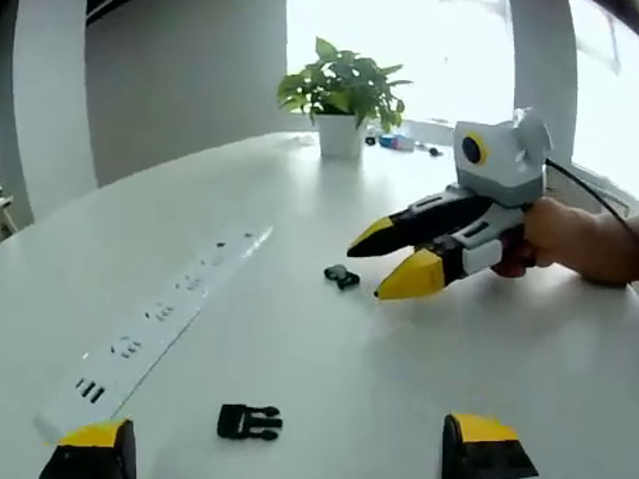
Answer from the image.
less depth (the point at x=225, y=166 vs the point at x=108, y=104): the point at x=225, y=166
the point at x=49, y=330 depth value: 159 millimetres
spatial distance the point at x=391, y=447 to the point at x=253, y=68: 2360 millimetres
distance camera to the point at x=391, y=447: 114 millimetres
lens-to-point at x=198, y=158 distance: 871 millimetres
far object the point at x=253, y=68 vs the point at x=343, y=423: the point at x=253, y=68
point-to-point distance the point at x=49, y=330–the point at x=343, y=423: 237 millimetres
